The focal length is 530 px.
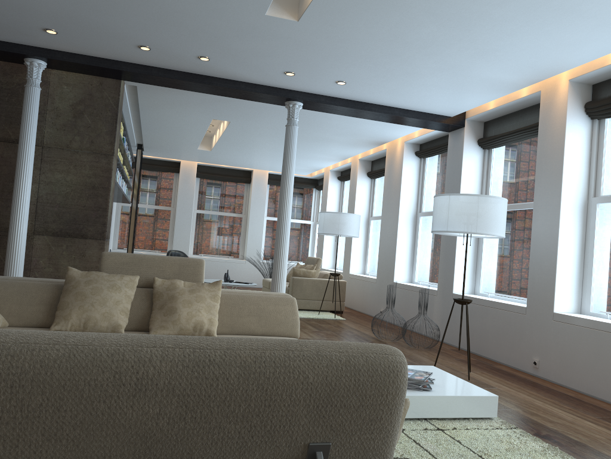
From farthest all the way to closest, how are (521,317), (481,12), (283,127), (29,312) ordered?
(283,127) → (521,317) → (481,12) → (29,312)

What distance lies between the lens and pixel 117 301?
376 cm

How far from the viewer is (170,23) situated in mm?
4721

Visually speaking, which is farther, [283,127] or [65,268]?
[283,127]

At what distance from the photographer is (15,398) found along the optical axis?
681 mm

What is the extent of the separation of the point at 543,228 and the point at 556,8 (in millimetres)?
2344

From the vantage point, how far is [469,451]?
3.03 m

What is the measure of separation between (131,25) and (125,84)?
226 cm

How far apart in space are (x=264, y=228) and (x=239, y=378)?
13.2 m

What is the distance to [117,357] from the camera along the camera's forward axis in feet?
2.37

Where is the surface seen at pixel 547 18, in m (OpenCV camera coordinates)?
(1.85, -1.61, 4.05)

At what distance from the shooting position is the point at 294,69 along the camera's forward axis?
566cm

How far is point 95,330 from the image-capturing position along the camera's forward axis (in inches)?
144

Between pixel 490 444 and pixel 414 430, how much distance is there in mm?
448

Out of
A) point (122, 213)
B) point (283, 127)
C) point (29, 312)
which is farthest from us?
point (122, 213)

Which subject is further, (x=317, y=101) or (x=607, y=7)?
(x=317, y=101)

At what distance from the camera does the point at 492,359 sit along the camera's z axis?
6.09m

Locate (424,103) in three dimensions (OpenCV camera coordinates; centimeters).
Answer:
(146, -155, 650)

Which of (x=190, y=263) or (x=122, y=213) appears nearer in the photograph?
(x=190, y=263)

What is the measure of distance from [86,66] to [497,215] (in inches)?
182

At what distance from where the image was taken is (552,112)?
549 centimetres

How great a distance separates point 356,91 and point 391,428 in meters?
5.79

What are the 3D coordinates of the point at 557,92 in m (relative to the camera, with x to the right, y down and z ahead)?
(2.59, -1.41, 5.46)
